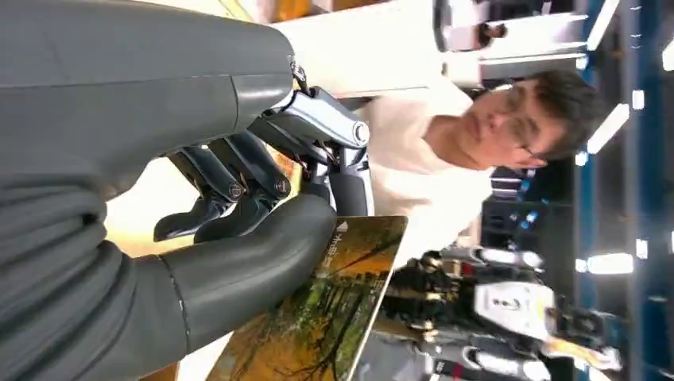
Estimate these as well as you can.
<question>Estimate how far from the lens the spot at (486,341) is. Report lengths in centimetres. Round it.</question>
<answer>About 170 cm.</answer>
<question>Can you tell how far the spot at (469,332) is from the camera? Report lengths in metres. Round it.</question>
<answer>About 1.76 m.</answer>
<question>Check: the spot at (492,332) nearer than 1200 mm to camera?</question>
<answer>No.</answer>
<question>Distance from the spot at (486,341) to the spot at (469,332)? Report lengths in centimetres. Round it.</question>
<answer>About 9 cm.</answer>
